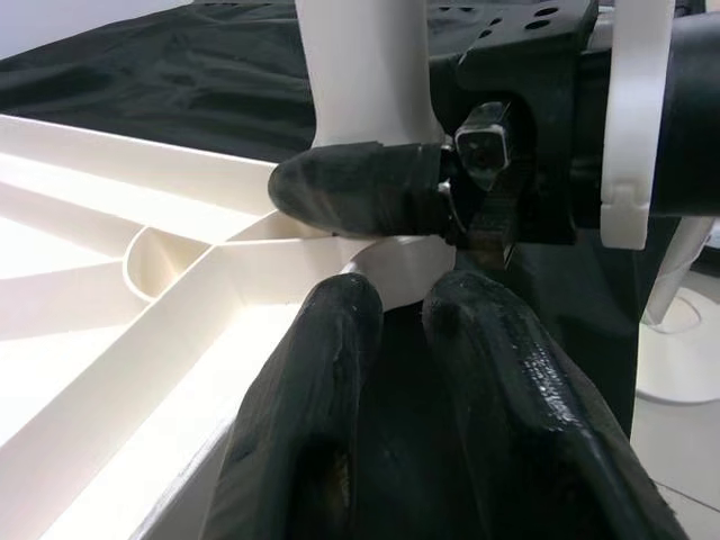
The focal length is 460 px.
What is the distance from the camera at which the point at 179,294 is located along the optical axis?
16.4cm

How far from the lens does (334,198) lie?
13.4 cm

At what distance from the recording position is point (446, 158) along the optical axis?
0.379ft

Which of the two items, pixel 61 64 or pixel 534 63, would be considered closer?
pixel 534 63

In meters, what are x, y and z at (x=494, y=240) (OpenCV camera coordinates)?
(0.031, -0.007, 0.110)

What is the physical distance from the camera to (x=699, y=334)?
0.861m

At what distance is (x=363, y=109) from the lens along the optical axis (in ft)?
0.449

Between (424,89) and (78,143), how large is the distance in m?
0.228

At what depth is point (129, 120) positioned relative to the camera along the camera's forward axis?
33.2 cm

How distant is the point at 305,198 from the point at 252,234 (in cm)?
4.4

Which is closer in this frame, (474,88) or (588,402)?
(588,402)

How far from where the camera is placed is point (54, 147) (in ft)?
0.921

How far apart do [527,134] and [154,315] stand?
131 millimetres

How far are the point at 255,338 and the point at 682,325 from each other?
96.0cm

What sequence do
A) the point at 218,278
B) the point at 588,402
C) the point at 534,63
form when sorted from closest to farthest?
the point at 588,402 → the point at 534,63 → the point at 218,278

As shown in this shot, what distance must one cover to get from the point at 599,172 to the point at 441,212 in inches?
1.50

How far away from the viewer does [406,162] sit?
0.120 metres

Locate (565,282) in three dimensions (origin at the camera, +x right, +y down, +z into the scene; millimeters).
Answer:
(77, 6, 176)

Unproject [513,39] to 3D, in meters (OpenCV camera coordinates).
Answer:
(0.035, -0.054, 0.108)

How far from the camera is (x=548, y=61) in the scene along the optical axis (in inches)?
4.05

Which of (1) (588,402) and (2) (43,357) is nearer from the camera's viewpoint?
(1) (588,402)

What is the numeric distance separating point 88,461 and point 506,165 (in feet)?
0.489

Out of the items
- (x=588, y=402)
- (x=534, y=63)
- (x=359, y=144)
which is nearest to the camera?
(x=588, y=402)
